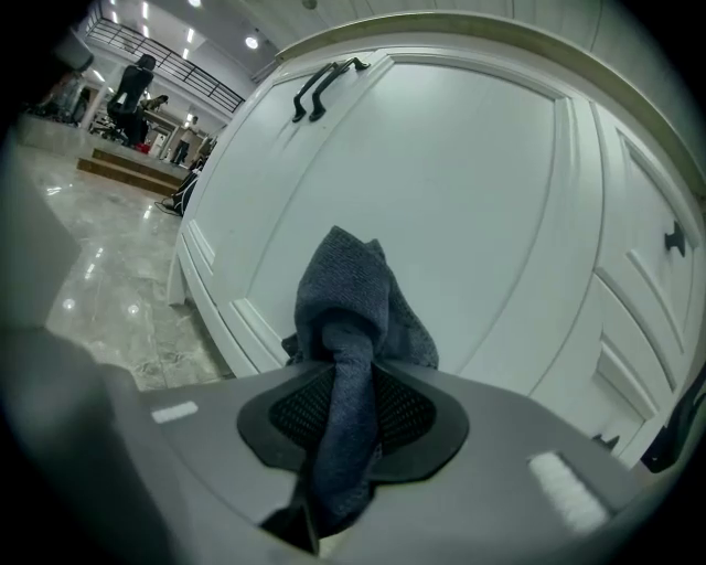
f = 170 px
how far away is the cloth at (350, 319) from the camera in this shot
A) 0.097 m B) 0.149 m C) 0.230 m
A) 0.097 m
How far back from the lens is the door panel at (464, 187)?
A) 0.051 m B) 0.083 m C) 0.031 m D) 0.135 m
B) 0.083 m
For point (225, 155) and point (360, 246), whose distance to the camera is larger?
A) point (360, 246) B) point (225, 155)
B) point (225, 155)
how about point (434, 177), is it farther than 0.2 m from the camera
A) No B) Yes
A) No
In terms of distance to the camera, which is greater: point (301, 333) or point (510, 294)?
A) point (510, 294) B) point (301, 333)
B) point (301, 333)
